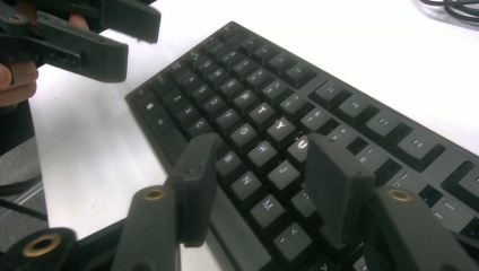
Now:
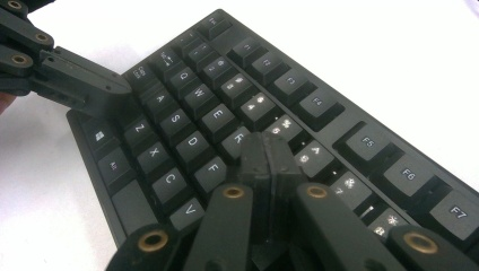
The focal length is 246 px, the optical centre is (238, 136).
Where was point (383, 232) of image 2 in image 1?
[336, 137]
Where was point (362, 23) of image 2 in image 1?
[338, 23]
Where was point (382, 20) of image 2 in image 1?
[353, 20]
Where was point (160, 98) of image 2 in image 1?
[191, 79]
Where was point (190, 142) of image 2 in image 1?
[212, 102]
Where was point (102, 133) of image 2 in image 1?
[151, 104]
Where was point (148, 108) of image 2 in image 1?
[183, 86]
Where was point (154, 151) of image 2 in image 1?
[188, 111]
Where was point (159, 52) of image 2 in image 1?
[190, 52]
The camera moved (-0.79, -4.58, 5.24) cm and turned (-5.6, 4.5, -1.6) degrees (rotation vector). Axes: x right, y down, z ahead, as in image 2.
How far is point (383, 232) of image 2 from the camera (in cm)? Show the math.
Same point in image 1: (336, 137)
Lens distortion: small
Without the rotation = (336, 137) rotated by (5.6, -4.5, 1.6) degrees = (315, 116)
Shift in y = 116 - 232 = -116 px
Pixels from centre = 116 - 136 = -20 px
Depth = (focal length * move down - pixels from centre * move ahead) / shift = (246 * (-4.58) - (-20) * 5.24) / (-116) = (-1126.68 - (-104.8)) / (-116) = -1021.88 / (-116) = 8.8 cm
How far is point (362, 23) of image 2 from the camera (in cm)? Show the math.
Same point in image 1: (338, 23)
Lens distortion: small
Without the rotation = (338, 23) rotated by (5.6, -4.5, 1.6) degrees = (324, -1)
Shift in x = 324 - 362 = -38 px
Pixels from centre = 324 - 238 = 86 px
Depth = (focal length * move right - pixels from centre * move ahead) / shift = (246 * (-0.79) - 86 * 5.24) / (-38) = (-194.34 - 450.64) / (-38) = -644.98 / (-38) = 17.0 cm
